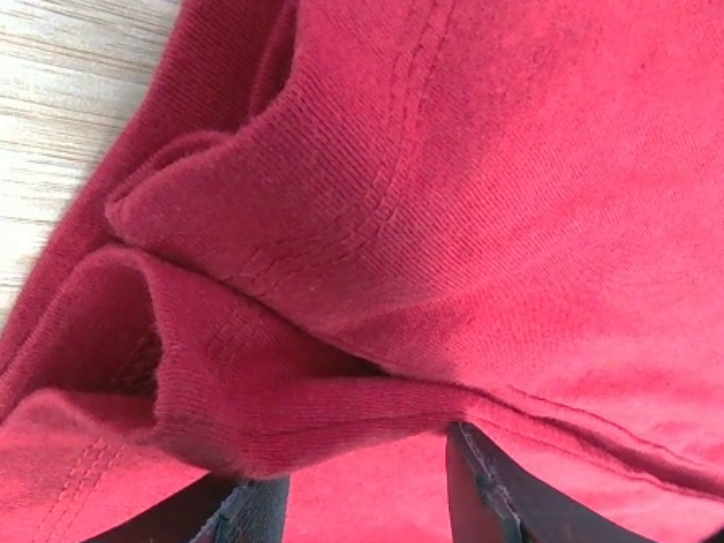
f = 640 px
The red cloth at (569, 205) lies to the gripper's right.
